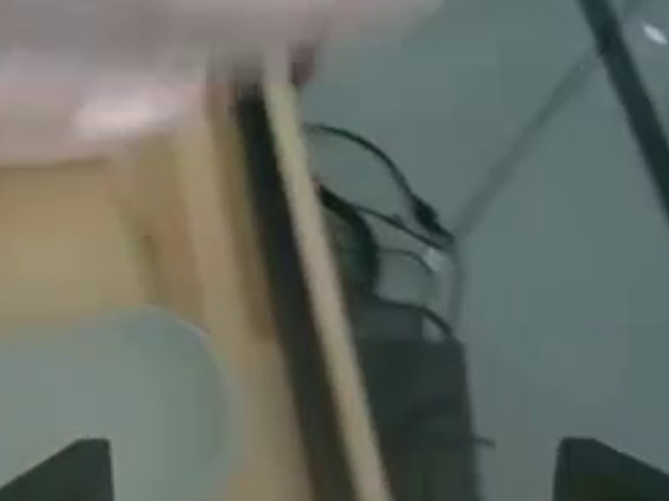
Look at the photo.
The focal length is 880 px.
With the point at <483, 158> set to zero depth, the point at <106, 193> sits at -138 cm.
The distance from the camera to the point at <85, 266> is 35 cm.
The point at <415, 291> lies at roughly 157 cm from the camera.
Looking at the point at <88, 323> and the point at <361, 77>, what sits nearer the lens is the point at <88, 323>.
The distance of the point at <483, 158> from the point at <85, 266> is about 147 cm.
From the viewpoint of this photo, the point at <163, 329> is 31 cm away.
